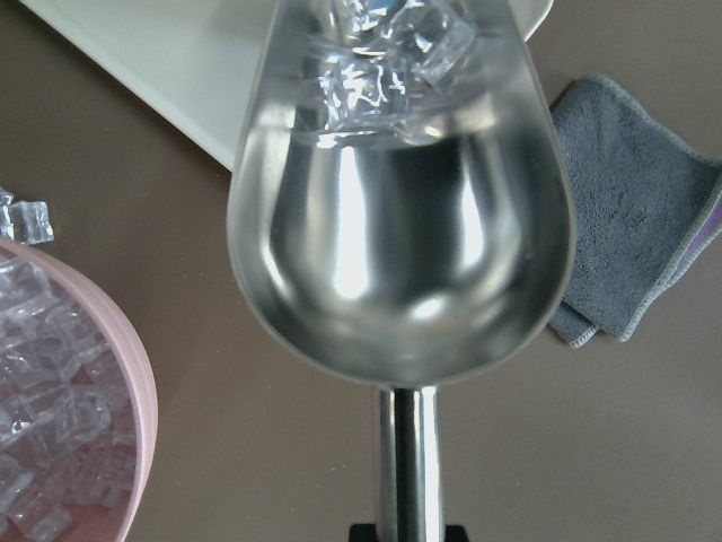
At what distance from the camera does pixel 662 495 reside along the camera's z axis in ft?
1.113

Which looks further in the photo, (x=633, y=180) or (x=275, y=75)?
(x=633, y=180)

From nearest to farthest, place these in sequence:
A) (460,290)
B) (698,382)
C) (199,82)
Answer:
(460,290) < (199,82) < (698,382)

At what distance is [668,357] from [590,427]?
0.067 metres

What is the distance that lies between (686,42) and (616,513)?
0.990 feet

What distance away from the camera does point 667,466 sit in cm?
33.8

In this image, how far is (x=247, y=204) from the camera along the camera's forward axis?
0.555 ft

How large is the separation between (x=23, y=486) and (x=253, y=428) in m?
0.126

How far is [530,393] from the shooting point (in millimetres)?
333

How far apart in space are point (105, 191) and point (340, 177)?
21.5cm

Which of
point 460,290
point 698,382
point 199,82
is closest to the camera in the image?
point 460,290

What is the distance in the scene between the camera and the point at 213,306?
324 millimetres

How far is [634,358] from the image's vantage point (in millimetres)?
333

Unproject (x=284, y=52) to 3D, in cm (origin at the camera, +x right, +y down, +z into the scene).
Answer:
(-2.6, -7.1, 17.2)

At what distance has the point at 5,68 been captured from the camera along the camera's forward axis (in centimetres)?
31.2

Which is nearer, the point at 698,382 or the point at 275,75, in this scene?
the point at 275,75

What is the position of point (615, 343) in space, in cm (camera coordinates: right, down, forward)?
(16.1, 4.7, 33.2)

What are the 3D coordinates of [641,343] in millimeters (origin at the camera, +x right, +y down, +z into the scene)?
(178, 47, 332)

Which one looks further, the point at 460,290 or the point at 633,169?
the point at 633,169

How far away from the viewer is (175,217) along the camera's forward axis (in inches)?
12.59

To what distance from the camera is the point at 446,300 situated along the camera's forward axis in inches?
6.45

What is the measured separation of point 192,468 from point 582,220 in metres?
0.287

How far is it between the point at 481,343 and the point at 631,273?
0.186 m
